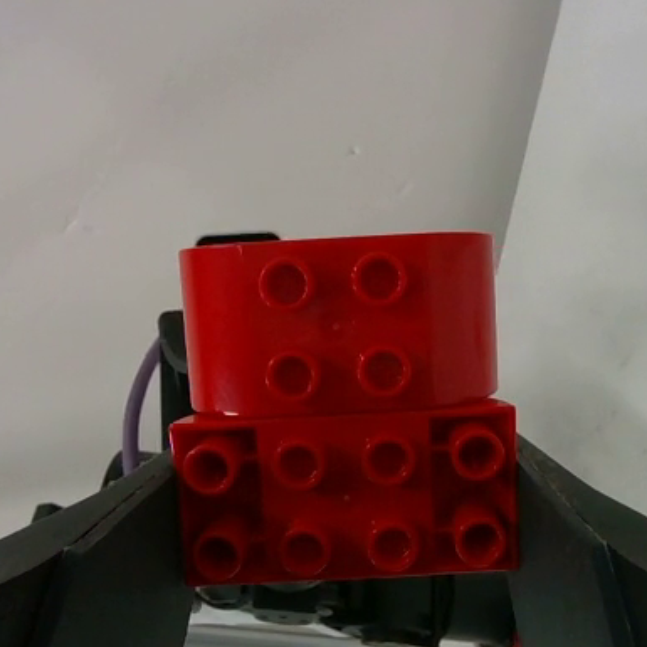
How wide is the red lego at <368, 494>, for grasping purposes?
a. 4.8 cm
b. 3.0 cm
b
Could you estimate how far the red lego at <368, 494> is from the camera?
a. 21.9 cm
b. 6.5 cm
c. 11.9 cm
c
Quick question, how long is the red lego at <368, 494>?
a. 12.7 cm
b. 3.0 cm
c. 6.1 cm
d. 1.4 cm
c
